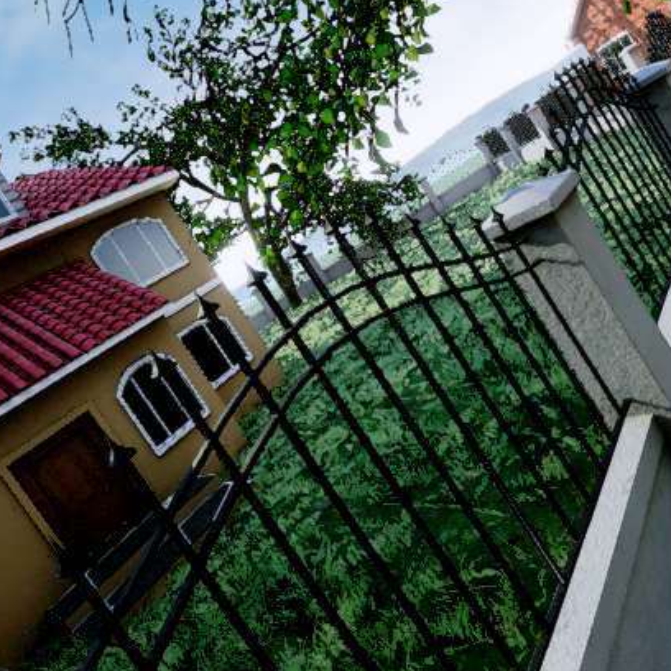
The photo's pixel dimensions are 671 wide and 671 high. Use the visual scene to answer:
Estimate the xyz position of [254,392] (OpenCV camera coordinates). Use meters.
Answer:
(-2.18, 1.43, 13.52)

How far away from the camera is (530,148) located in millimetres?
25417

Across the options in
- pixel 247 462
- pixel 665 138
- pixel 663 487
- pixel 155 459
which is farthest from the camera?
pixel 155 459

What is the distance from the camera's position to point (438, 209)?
30385mm

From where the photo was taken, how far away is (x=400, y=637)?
4005 mm

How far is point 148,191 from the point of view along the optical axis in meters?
12.6

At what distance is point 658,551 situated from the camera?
272 centimetres

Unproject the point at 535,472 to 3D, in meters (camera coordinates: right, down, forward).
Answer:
(0.81, 0.56, 2.34)

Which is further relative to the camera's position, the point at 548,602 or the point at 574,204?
the point at 548,602

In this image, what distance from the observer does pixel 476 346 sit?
27.2ft

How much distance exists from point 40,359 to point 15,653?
4323 millimetres

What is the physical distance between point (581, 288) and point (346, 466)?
5066 mm

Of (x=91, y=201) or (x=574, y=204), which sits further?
(x=91, y=201)

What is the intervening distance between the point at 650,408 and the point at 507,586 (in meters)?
1.63

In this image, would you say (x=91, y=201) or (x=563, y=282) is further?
(x=91, y=201)

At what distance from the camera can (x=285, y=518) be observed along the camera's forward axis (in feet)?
21.9

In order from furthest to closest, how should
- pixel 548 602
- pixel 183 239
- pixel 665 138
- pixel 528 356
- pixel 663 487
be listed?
pixel 183 239 > pixel 665 138 > pixel 548 602 > pixel 663 487 > pixel 528 356

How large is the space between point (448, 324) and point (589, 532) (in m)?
7.82

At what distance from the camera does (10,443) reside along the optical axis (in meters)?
7.81

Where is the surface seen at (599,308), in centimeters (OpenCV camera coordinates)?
(135, -16, 294)

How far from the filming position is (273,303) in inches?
66.0

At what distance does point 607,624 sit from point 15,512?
8174mm

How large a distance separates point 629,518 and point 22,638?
27.3 feet
